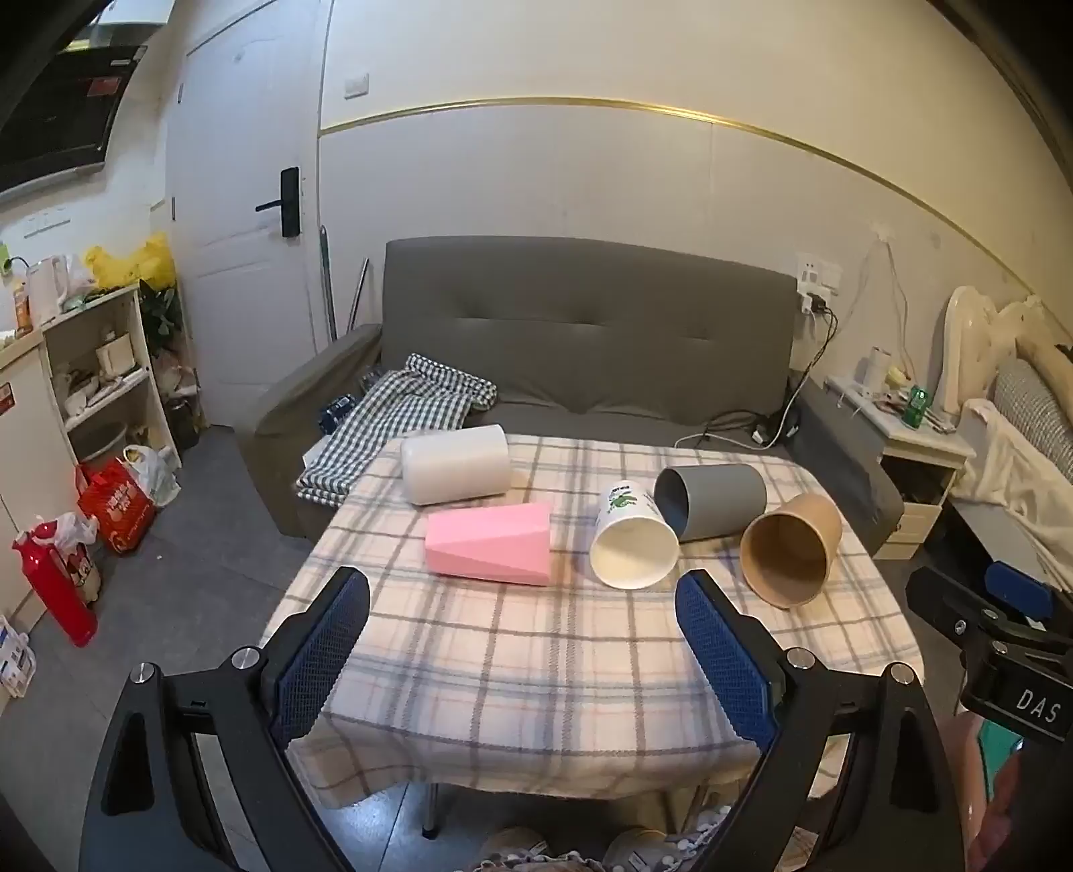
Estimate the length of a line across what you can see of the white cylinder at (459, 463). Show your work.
Real span ≈ 10.7 cm
Opposite edges: (400, 471), (510, 457)
Span in the image = √((510 - 400)² + (471 - 457)²) = 111 px
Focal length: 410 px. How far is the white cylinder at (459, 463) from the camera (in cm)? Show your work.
Distance from the camera = focal length × real span / span in the image = 410 × 10.7 / 111 = 39.5 cm
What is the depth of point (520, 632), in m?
0.290
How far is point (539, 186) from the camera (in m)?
0.960
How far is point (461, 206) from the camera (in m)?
1.018
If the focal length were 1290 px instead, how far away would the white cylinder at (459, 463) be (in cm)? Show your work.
Distance from the camera = focal length × real span / span in the image = 1290 × 10.7 / 111 = 124.4 cm
